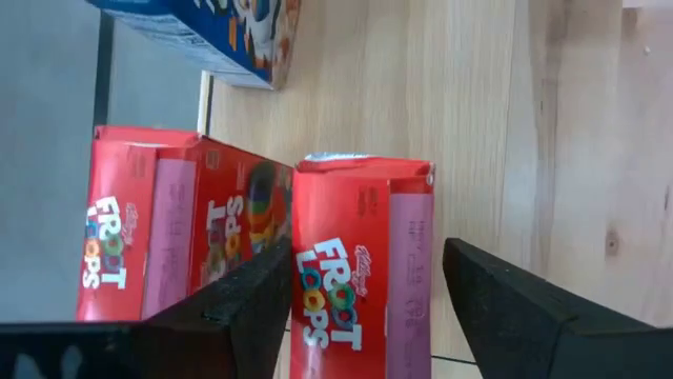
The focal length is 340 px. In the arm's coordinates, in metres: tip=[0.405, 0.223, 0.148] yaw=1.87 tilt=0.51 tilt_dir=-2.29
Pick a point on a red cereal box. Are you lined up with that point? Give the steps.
Red cereal box: at (363, 199)
Going straight down, the gripper lands at: (371, 252)
Offset right in the image ≈ 0.003 m
Offset up in the image ≈ 0.015 m
Image right, in the arm's axes = (cos(yaw), sin(yaw)) = (cos(1.87), sin(1.87)) = (-0.295, 0.956)
Image up, in the arm's axes = (-sin(yaw), cos(yaw)) = (-0.956, -0.295)
Move = offset right × image right + offset up × image up = 0.003 × (-0.295, 0.956) + 0.015 × (-0.956, -0.295) = (-0.015, -0.002) m
Target = tip + move = (0.405, 0.223) + (-0.015, -0.002) = (0.390, 0.221) m
Length of the move = √((-0.015)² + (-0.002)²) = 0.015 m
Lined up (within 0.02 m)? 0.015 < 0.02, so yes
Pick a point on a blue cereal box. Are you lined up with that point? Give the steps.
Blue cereal box: at (232, 35)
Going straight down, the gripper lands at: (371, 252)
Offset right in the image ≈ -0.074 m
Offset up in the image ≈ 0.100 m
Image right, in the arm's axes = (cos(yaw), sin(yaw)) = (cos(1.87), sin(1.87)) = (-0.295, 0.956)
Image up, in the arm's axes = (-sin(yaw), cos(yaw)) = (-0.956, -0.295)
Move = offset right × image right + offset up × image up = -0.074 × (-0.295, 0.956) + 0.100 × (-0.956, -0.295) = (-0.074, -0.100) m
Target = tip + move = (0.405, 0.223) + (-0.074, -0.100) = (0.331, 0.123) m
Length of the move = √((-0.074)² + (-0.100)²) = 0.124 m
Lined up (within 0.02 m)? 0.124 ≥ 0.02, so no
